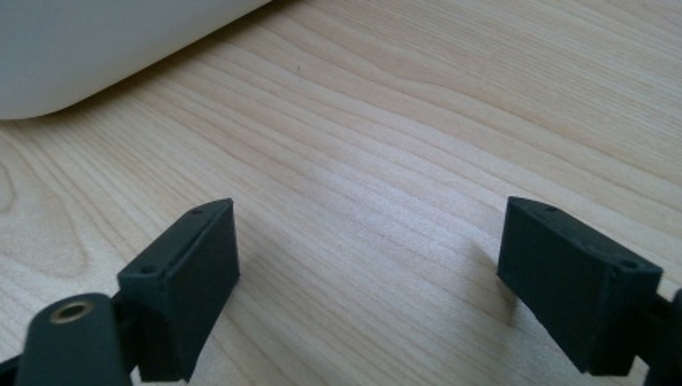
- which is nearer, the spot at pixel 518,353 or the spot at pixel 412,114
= spot at pixel 518,353
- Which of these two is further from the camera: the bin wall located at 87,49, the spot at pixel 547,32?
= spot at pixel 547,32
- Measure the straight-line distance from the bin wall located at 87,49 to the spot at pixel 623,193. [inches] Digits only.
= 7
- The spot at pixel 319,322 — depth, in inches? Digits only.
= 4
